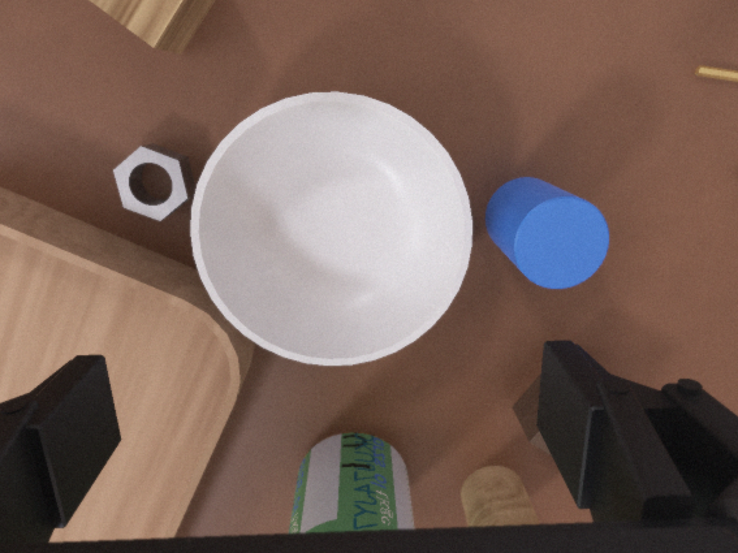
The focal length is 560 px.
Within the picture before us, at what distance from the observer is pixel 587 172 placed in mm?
234

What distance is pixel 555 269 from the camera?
0.196 metres

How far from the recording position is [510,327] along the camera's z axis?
255mm

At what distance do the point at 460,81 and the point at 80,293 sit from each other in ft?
0.602

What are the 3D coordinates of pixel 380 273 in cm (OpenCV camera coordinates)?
(0.5, -0.1, 24.1)

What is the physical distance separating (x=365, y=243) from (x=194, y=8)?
0.109 meters

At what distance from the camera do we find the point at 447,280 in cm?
22.0

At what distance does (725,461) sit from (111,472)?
26.1cm

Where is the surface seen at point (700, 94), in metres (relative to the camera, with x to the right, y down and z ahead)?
(0.135, -0.074, 0.225)

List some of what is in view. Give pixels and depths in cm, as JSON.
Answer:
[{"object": "cylinder", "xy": [547, 232], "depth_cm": 19.2}, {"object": "nut", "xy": [137, 189], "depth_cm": 22.6}, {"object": "tray", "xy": [94, 314], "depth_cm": 24.6}, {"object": "bowl", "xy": [331, 228], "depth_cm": 23.5}]

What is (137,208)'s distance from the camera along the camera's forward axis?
222 millimetres

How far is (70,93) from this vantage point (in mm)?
221

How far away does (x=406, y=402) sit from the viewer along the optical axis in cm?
26.6

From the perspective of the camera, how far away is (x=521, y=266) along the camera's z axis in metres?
0.195

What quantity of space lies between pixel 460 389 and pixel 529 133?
120 millimetres

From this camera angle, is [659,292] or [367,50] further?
[659,292]

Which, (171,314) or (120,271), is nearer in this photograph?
(120,271)
